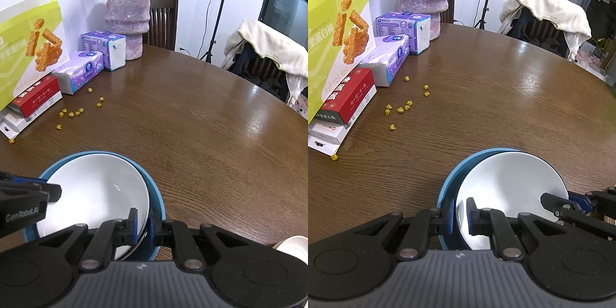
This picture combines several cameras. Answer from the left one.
**Question:** Which of these is closer to the viewer: the surface at (185,284) or the white bowl @ (94,189)?
[A] the white bowl @ (94,189)
[B] the surface at (185,284)
**Answer:** [B] the surface at (185,284)

**Question:** From the camera, how far is the surface at (217,90)?
[A] 46.4 centimeters
[B] 66.7 centimeters
**Answer:** [A] 46.4 centimeters

**Question:** Say whether the blue plate @ (156,196) is located less than 31 centimeters from the camera that shot this.
[A] No
[B] Yes
**Answer:** [B] Yes

**Question:** Which sits further from the lens, the surface at (80,299) or the surface at (229,49)?
[A] the surface at (80,299)
[B] the surface at (229,49)
**Answer:** [B] the surface at (229,49)

**Question:** Using depth, how far is the white bowl @ (94,189) from the surface at (99,62)?
[A] 91.9 centimeters
[B] 38.1 centimeters
[C] 59.2 centimeters
[D] 24.5 centimeters
**Answer:** [B] 38.1 centimeters

**Question:** How much distance lies between the surface at (153,108) and the blue plate @ (156,196), point to point?
[A] 12.6 centimeters
[B] 25.7 centimeters
**Answer:** [B] 25.7 centimeters

